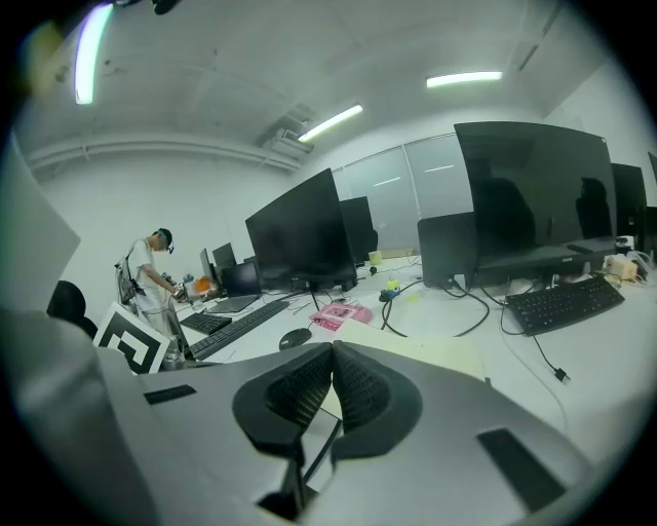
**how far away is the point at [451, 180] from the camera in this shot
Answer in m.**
2.133 m

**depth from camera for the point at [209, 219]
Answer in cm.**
218.7 cm

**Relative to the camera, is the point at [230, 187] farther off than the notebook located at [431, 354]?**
yep

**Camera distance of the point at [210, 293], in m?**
1.259 m

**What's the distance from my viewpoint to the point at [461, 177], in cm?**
202.4 cm

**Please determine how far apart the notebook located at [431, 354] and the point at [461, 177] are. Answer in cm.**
321.3 cm

